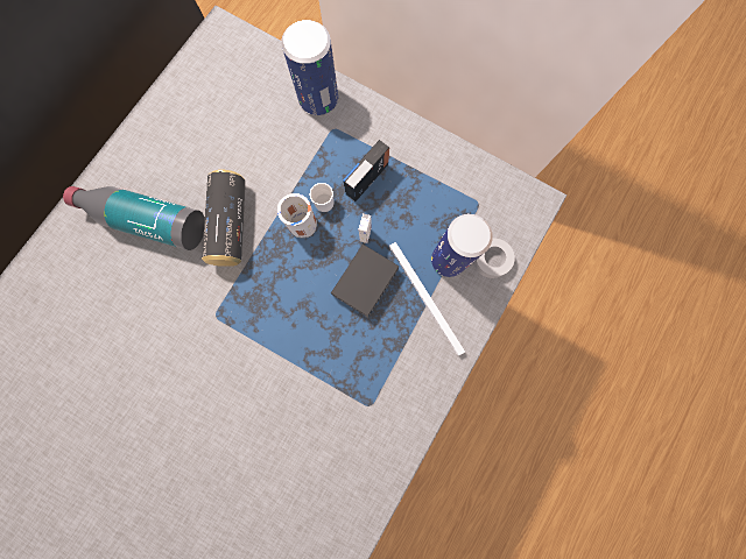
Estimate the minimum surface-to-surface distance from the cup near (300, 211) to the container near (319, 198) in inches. 0.3 in
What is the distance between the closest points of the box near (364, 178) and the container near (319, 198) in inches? 0.7 in
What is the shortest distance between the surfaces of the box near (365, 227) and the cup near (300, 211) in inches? 2.7 in
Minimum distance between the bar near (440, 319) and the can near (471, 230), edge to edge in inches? 1.1 in
